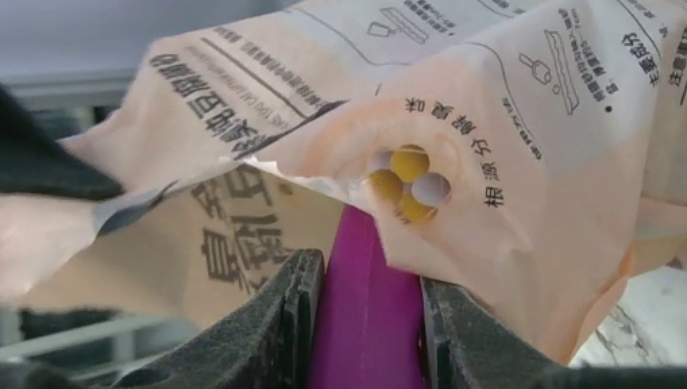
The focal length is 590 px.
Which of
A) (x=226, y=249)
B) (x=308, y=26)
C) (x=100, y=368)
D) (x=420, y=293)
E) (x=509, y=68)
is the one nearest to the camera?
(x=420, y=293)

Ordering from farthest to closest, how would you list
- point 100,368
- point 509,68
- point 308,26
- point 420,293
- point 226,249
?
1. point 100,368
2. point 308,26
3. point 226,249
4. point 509,68
5. point 420,293

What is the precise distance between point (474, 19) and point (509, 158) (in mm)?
86

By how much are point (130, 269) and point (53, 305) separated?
0.072 feet

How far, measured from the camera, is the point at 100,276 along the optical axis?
6.06 inches

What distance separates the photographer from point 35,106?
72.9cm

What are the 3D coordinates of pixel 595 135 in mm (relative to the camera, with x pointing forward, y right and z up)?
(149, 67, 15)

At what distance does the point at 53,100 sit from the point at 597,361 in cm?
67.9

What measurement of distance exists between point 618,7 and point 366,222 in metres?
0.103

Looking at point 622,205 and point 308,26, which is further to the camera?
point 308,26

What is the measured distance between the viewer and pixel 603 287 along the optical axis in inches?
5.91

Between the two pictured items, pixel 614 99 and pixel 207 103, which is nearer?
pixel 614 99

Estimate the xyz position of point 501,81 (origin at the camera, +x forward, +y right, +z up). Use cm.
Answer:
(14.4, 4.0, 2.8)

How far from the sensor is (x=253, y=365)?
7.8 cm

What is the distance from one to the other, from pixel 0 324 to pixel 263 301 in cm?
210.0

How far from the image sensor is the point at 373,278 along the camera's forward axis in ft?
0.395

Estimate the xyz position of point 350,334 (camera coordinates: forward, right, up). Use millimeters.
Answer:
(109, 2, -26)

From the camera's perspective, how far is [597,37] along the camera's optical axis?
0.161 meters

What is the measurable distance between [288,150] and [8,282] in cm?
7.2

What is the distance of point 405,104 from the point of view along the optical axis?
141mm

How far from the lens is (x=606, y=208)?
14.7cm

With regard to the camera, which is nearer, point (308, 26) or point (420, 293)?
point (420, 293)

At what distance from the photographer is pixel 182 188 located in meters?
0.167
